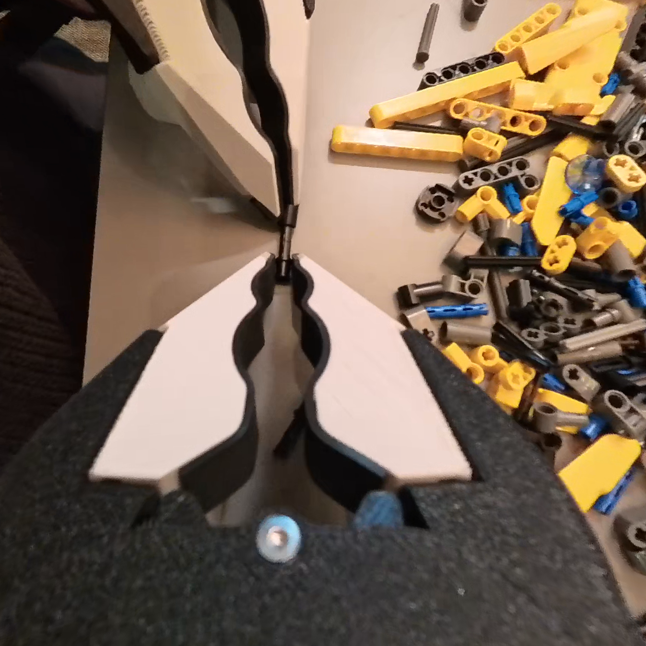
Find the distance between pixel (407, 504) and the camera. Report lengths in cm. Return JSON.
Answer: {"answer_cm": 6.6}
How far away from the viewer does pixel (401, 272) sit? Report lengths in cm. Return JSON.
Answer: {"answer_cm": 15.8}
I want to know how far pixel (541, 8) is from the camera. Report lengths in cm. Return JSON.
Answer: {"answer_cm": 18.6}
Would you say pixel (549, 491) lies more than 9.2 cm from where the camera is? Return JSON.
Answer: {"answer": false}
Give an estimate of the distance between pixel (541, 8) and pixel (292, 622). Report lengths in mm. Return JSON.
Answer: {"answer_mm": 257}
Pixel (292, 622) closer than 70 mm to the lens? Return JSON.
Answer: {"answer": true}
